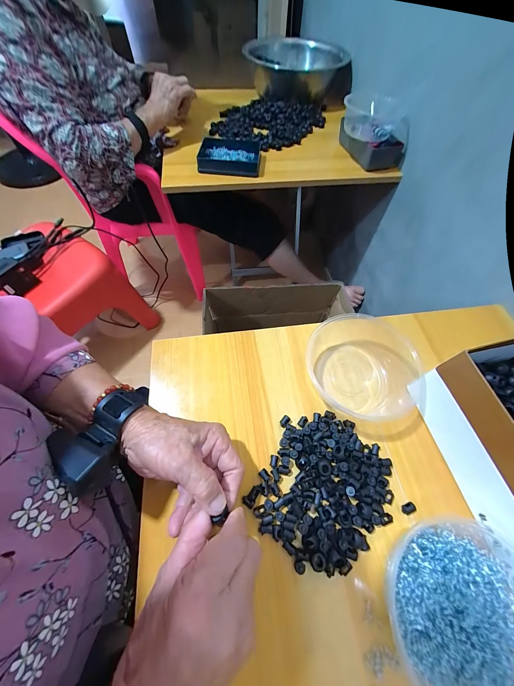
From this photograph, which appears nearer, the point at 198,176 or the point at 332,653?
the point at 332,653

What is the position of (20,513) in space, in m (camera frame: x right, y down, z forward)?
(-0.182, 0.131, 0.191)

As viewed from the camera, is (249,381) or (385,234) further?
(385,234)

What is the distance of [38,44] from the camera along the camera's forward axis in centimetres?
45.4

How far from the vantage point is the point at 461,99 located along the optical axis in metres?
0.468

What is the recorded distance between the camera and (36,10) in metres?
0.455

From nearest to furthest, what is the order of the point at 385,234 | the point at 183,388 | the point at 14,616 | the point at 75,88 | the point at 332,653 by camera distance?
1. the point at 14,616
2. the point at 332,653
3. the point at 183,388
4. the point at 75,88
5. the point at 385,234

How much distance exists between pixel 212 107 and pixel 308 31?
0.676 meters

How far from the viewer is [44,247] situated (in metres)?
0.703

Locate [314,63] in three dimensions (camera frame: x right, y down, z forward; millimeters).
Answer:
(191, -923, 824)

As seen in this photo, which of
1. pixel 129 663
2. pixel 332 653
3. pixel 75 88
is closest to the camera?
pixel 129 663

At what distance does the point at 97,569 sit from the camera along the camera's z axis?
25.0cm

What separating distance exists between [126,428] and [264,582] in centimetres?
20.5

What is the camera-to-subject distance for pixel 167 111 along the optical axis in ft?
1.963

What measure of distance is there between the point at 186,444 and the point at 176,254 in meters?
0.997

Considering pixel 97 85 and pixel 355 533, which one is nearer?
pixel 355 533

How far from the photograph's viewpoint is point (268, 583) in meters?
0.248

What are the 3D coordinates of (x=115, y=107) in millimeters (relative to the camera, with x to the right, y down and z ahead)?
(-331, -552, 583)

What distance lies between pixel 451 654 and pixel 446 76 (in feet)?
2.825

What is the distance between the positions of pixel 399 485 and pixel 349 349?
0.184 meters

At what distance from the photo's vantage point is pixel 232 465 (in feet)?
0.825

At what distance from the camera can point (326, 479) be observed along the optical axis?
0.286 meters

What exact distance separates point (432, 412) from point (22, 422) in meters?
0.448
